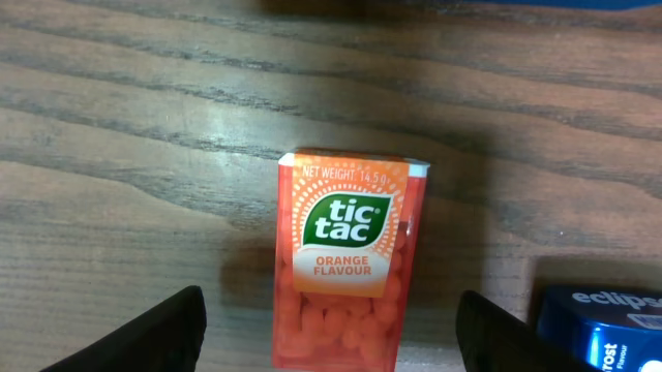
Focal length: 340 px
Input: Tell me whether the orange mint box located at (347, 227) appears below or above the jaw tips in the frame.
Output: above
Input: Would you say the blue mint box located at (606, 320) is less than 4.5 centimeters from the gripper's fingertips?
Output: no
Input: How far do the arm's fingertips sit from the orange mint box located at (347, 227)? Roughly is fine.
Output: 1 inch
